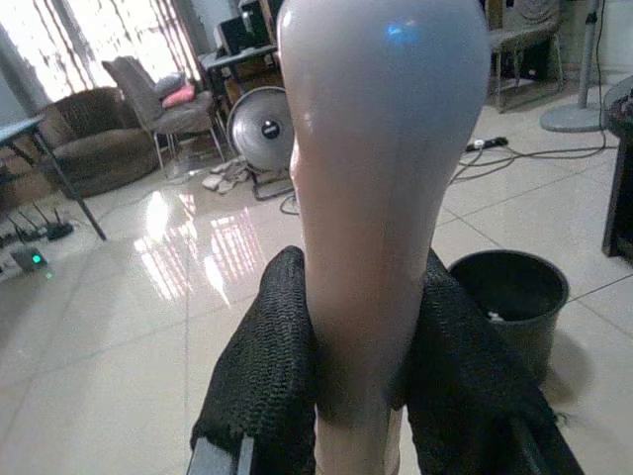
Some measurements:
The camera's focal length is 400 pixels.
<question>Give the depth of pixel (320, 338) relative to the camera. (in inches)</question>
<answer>2.7</answer>
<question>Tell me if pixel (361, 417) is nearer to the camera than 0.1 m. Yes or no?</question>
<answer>yes</answer>
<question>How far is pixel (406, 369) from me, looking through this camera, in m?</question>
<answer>0.073</answer>
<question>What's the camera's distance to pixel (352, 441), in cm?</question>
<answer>8.2</answer>
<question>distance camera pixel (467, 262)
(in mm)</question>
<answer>880</answer>
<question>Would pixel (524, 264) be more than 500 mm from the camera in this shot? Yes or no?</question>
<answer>yes</answer>
